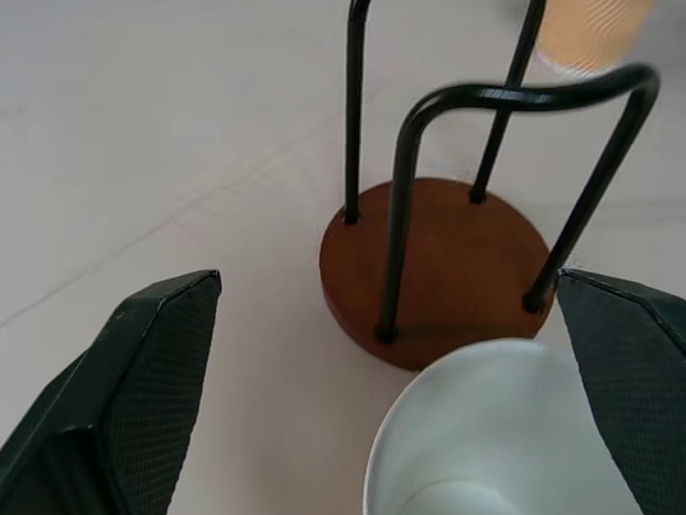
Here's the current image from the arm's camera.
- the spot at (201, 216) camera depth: 10 inches
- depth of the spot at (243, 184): 11 inches
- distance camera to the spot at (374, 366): 8 inches
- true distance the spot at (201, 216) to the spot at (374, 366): 5 inches
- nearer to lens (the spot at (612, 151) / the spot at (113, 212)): The spot at (612, 151)
